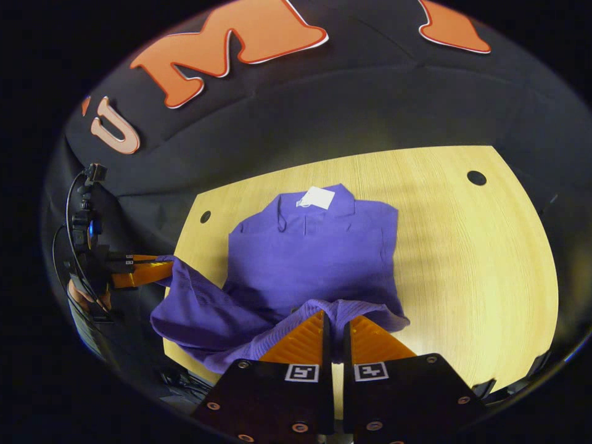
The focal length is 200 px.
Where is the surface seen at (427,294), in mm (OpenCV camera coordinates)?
(218, 141, 258)

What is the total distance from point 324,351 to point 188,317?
0.221 metres

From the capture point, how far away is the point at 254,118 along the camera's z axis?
1.215ft

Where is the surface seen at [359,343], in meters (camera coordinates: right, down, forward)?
(0.032, 0.078, 0.087)

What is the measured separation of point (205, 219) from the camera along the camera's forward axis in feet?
2.117

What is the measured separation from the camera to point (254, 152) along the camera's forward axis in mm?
500

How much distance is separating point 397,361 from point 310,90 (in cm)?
42.1

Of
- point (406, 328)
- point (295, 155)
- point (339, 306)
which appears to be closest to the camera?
point (339, 306)

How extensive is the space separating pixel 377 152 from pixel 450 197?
0.236 meters

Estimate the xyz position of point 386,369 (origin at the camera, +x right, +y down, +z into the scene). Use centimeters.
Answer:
(3.5, 7.2, 5.5)

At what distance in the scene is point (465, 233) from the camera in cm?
27.9

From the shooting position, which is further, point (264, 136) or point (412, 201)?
point (264, 136)

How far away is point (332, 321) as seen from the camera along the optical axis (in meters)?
0.121

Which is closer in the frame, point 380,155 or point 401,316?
point 401,316

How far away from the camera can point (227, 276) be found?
0.453 meters

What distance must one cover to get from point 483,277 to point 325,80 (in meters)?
0.499

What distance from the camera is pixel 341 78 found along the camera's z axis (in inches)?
9.98

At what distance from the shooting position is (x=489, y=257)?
9.00 inches

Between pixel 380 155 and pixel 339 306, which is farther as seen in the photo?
pixel 380 155

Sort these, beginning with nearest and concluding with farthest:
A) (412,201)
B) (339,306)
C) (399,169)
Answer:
(339,306), (412,201), (399,169)

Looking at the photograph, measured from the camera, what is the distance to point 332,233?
1.320ft

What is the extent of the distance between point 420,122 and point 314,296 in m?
0.481

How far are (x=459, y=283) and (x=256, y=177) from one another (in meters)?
0.651
